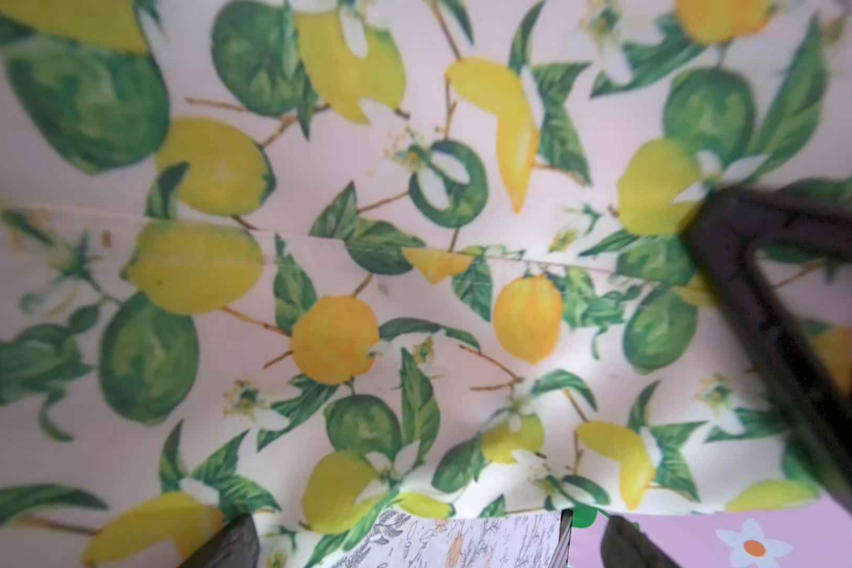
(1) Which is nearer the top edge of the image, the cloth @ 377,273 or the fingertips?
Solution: the cloth @ 377,273
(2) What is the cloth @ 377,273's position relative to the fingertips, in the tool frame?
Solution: 15 mm left, then 57 mm up, then 28 mm forward
